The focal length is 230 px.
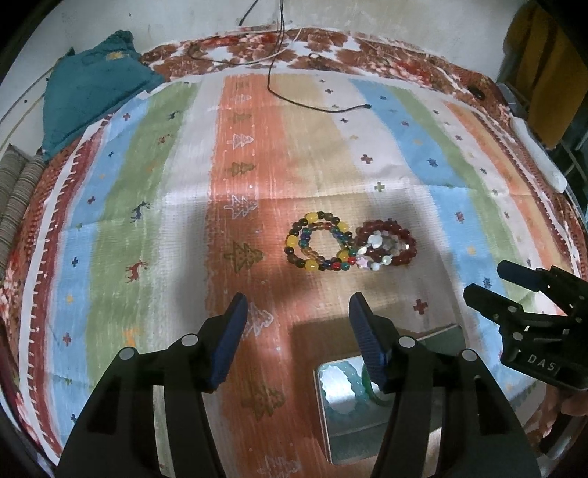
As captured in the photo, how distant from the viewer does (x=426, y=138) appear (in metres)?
0.385

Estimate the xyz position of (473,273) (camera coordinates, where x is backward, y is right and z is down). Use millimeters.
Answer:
(-255, 256, 44)

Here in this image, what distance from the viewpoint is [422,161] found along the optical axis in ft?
1.124

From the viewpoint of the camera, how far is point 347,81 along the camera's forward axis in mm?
468

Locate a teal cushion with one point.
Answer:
(92, 81)

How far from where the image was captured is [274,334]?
20.4cm

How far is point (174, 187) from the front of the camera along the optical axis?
0.267 m

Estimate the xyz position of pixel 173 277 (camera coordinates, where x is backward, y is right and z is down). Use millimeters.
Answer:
(-219, -136, 38)

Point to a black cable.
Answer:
(312, 107)

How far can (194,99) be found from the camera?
0.375 metres

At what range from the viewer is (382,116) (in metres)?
0.400

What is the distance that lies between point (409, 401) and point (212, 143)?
376mm

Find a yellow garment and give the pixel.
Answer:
(543,66)

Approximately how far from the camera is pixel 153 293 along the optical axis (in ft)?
0.682

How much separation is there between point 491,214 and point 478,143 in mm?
288

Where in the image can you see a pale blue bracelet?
(345, 382)

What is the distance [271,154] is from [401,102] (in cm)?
40.9

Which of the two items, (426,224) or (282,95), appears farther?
(282,95)

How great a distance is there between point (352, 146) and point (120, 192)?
1.243 feet

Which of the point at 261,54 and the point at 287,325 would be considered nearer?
the point at 287,325
